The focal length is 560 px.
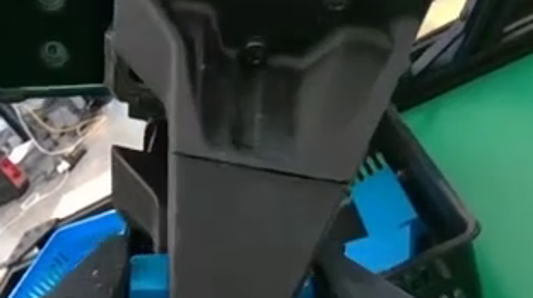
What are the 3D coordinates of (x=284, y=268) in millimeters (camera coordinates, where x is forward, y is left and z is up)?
(90, -3, -19)

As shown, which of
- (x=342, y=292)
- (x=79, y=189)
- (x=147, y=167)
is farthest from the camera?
(x=79, y=189)

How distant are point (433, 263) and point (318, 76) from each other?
0.171 metres

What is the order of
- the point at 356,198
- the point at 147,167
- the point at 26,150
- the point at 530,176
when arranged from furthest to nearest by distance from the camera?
the point at 26,150
the point at 356,198
the point at 530,176
the point at 147,167

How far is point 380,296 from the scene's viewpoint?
8.2 centimetres

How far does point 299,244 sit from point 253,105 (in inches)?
1.02

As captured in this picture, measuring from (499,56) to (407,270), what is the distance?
0.238 metres

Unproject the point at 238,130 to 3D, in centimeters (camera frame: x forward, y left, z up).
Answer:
(9.7, 0.5, 0.3)

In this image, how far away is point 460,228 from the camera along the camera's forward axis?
10.19 inches

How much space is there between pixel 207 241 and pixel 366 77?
42mm

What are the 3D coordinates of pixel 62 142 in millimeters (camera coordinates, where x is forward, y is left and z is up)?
(4323, 1667, 60)

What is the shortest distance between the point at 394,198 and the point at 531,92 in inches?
4.73

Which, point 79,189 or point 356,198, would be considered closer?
point 356,198

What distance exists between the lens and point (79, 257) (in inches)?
18.89

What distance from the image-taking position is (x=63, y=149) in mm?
4199

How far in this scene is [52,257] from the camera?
0.467 metres

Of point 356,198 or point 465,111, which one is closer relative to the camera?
point 356,198

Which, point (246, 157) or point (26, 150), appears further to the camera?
point (26, 150)

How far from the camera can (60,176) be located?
3706 mm

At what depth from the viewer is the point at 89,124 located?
14.274 feet

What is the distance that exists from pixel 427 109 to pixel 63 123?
455.4 centimetres

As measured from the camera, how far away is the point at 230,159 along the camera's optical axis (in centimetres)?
9.4

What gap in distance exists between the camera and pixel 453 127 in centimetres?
40.8
